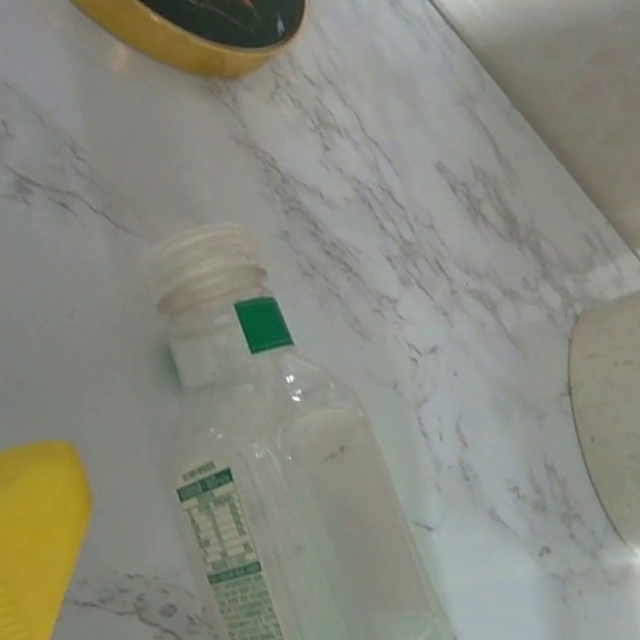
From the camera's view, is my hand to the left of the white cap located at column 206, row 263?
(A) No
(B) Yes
(A)

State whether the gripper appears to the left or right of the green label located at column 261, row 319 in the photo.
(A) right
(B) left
(A)

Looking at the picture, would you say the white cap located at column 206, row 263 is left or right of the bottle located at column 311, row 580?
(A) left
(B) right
(A)

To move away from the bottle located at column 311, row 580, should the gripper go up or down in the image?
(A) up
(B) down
(A)

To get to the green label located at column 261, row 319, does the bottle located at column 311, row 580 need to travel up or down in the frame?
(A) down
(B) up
(B)

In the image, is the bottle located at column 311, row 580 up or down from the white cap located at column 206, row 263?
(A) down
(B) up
(A)

